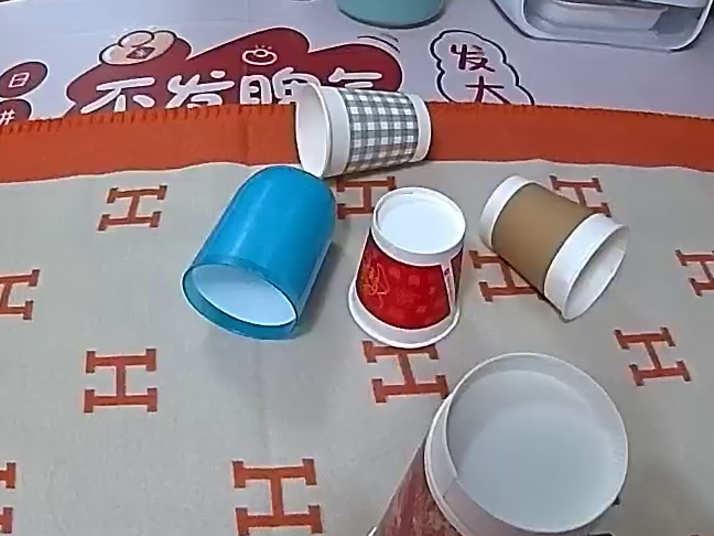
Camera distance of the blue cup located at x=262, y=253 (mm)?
394 mm
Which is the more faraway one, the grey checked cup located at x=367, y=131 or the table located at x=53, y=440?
the grey checked cup
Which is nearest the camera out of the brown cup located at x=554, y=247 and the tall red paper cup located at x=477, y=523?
the tall red paper cup
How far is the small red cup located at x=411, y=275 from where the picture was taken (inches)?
15 in
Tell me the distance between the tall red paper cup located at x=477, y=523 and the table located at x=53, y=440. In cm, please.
28 cm
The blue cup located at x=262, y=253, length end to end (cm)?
11 cm
